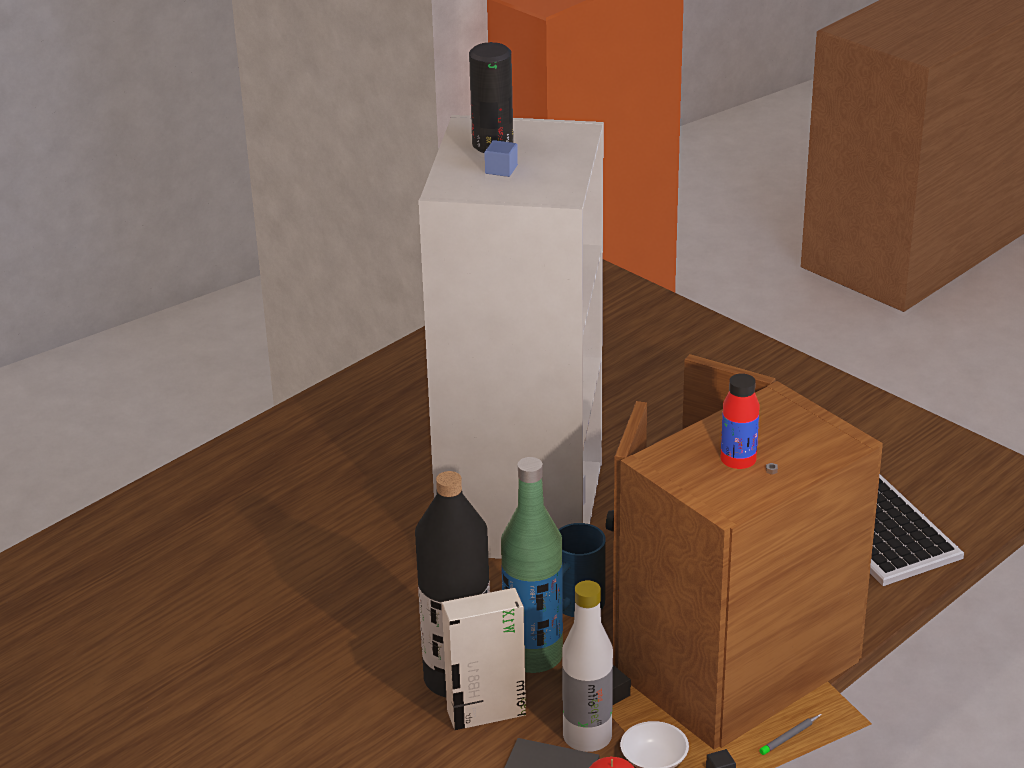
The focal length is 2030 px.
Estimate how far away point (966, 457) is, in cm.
295.4
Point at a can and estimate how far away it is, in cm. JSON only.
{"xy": [491, 94], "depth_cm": 253.5}
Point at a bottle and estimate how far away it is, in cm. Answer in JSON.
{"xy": [587, 675], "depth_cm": 239.8}
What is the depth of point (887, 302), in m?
5.008
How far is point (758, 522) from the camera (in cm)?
230.8
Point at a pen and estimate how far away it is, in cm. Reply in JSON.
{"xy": [787, 735], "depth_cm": 247.1}
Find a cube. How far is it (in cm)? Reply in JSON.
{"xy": [501, 158], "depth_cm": 252.1}
